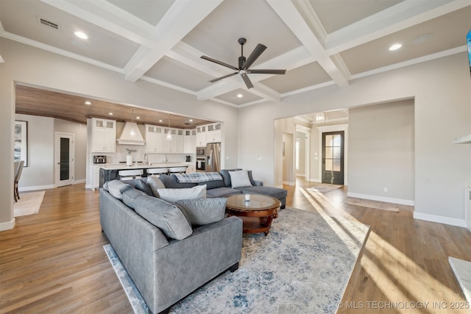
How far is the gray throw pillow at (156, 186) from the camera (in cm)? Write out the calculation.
Edge pixels: (147, 176), (159, 196)
Real size: about 37.8 cm
Size in pixels = sqrt((159 - 147)^2 + (196 - 176)^2) = 23 px
Focal length: about 180 px
Depth = focal length * real size / size in pixels = 180 * 37.8 / 23 = 295.8 cm
